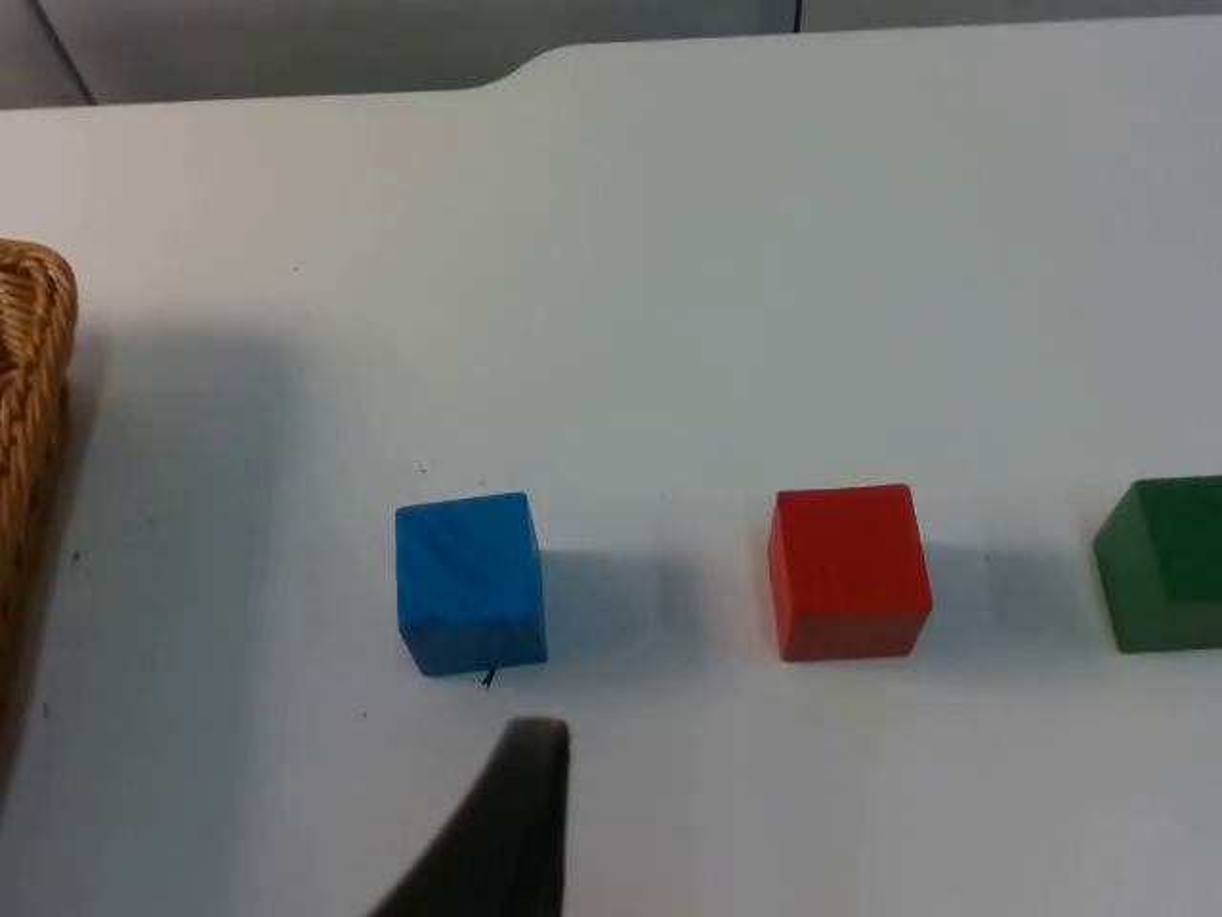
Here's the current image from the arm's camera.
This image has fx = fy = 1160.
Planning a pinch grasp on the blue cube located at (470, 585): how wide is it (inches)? Close to 1.9 in.
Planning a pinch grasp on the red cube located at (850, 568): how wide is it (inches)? Close to 2.2 in.
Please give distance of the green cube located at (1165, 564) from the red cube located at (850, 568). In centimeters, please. approx 10.4 cm
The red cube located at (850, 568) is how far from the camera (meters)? Somewhere near 0.397 m.
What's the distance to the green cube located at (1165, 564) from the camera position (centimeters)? 39.4 cm.
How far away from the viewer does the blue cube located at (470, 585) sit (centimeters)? I'd say 40.1 cm.
